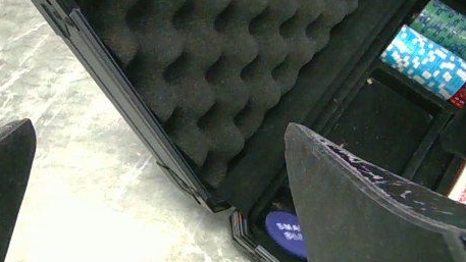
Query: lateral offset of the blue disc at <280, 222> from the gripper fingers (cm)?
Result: Right: 8.5 cm
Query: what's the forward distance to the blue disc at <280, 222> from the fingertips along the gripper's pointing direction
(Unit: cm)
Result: Roughly 4.7 cm
